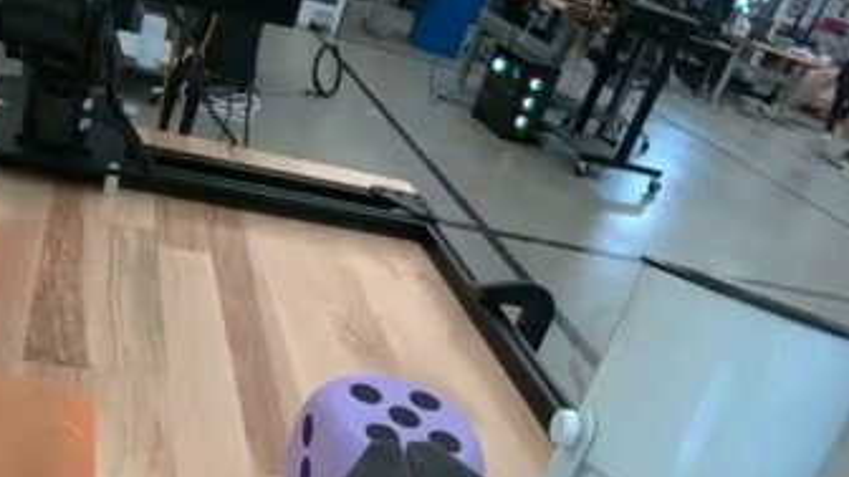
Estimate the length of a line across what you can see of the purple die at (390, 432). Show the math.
Actual size ≈ 9.4 cm
Edge pixels: (285, 466), (459, 410)
Apparent size = sqrt((459 - 285)^2 + (466 - 410)^2) = 183 px
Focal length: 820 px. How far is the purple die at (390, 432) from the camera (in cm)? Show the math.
Distance = focal length * actual size / apparent size = 820 * 9.4 / 183 = 42.1 cm
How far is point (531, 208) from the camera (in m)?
3.888
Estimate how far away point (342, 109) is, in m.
4.362
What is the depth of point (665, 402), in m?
0.346
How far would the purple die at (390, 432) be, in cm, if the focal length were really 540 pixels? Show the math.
Distance = focal length * actual size / apparent size = 540 * 9.4 / 183 = 27.7 cm
